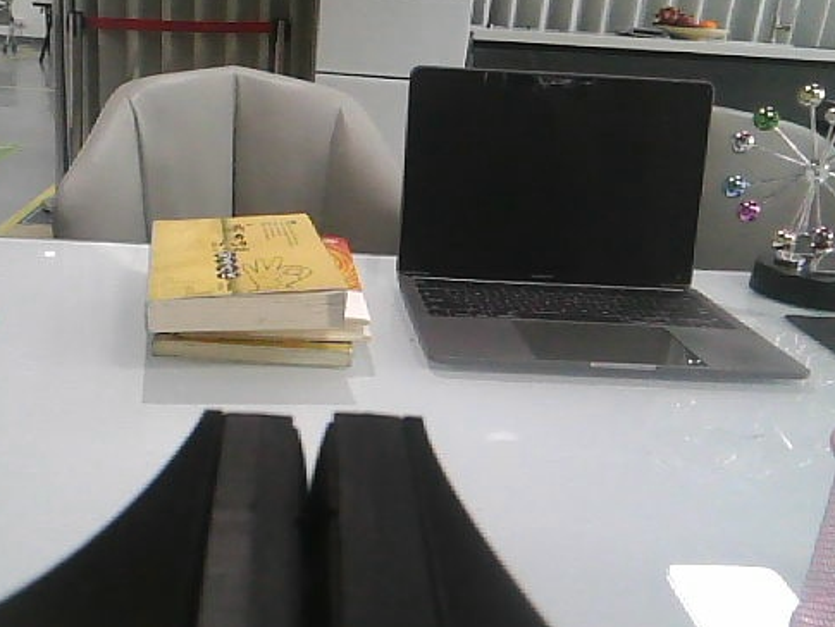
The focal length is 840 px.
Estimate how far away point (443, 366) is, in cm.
65.3
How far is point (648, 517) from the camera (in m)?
0.479
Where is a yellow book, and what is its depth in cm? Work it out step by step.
Location: (252, 273)
Endpoints: (149, 274), (340, 271)
Size in pixels = sqrt((340 - 149)**2 + (274 - 271)**2) = 191 px
True size ~ 14.3 cm
Depth = focal length * true size / size in pixels = 840 * 14.3 / 191 = 62.9 cm
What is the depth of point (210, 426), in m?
0.111
